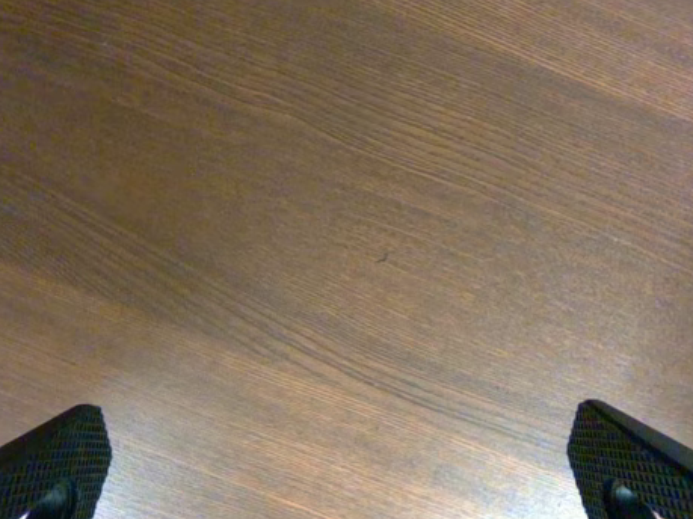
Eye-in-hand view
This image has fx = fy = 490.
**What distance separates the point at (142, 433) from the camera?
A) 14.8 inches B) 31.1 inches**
A

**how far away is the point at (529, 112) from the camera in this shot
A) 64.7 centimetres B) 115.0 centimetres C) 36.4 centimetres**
C

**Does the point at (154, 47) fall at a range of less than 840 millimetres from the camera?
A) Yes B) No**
A

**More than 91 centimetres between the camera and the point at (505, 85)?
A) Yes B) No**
B

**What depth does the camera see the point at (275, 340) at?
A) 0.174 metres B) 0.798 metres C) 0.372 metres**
C

